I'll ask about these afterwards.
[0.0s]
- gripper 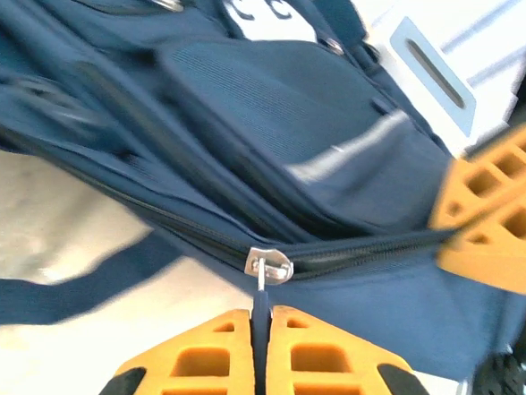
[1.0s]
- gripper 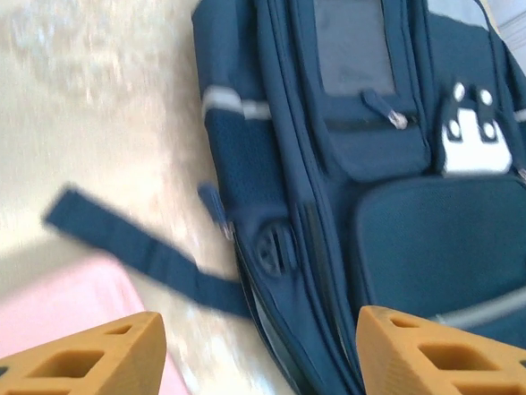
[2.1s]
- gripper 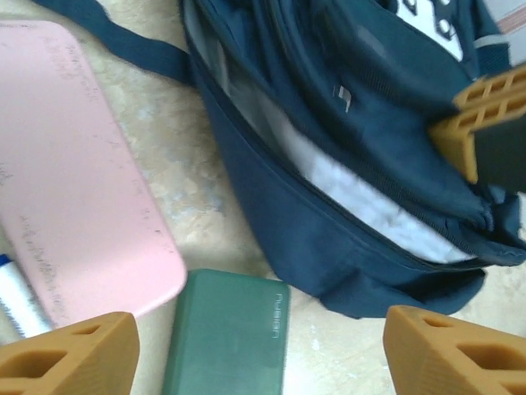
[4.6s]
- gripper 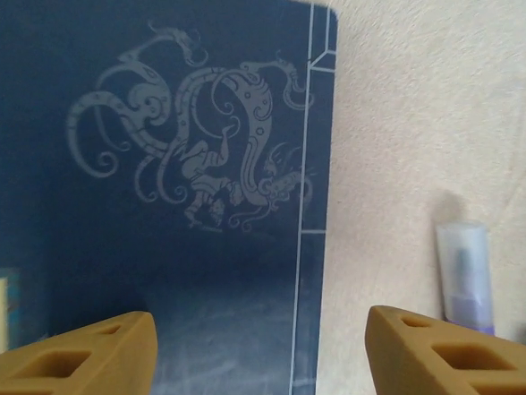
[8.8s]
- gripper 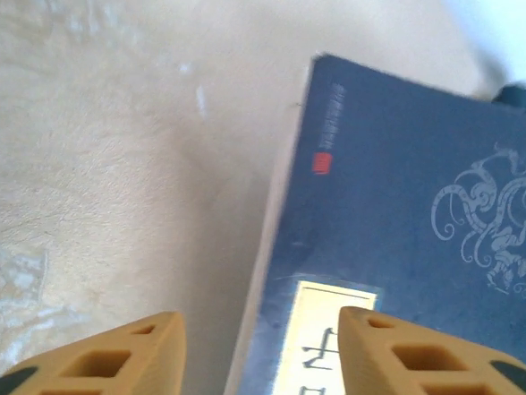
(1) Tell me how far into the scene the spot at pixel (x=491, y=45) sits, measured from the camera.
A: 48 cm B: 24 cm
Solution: A
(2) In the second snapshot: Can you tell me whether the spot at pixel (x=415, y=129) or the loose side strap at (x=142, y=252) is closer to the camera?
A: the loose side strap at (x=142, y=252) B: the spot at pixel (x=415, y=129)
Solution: A
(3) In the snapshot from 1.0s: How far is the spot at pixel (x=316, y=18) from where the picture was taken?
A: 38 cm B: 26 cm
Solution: B
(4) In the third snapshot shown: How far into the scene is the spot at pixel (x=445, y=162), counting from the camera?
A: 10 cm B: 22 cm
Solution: B
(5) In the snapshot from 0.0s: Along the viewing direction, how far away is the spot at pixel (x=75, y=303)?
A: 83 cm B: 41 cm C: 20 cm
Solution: C
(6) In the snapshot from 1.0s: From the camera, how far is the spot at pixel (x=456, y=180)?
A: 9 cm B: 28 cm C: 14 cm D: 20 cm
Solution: B
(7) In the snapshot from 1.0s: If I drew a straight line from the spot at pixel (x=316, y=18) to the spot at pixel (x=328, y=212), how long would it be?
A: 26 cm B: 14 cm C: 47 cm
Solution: B
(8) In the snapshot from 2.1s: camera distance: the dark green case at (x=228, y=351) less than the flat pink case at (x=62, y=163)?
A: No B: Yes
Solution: A
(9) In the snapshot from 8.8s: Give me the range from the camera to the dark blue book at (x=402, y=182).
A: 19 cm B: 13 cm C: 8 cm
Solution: B
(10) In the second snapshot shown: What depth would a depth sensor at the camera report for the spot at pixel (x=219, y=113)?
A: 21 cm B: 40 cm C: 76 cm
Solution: A
